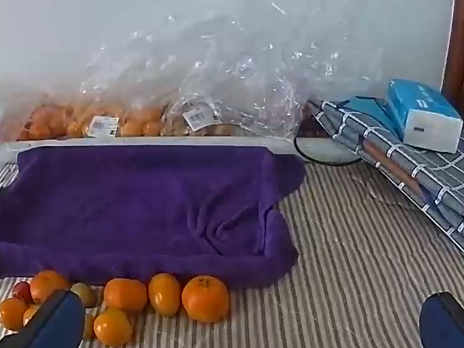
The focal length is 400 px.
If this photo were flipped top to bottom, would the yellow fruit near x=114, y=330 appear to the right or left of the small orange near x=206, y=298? Left.
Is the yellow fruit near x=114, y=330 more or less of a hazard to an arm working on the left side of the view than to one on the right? More.
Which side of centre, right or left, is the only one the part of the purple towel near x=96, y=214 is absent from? Right.
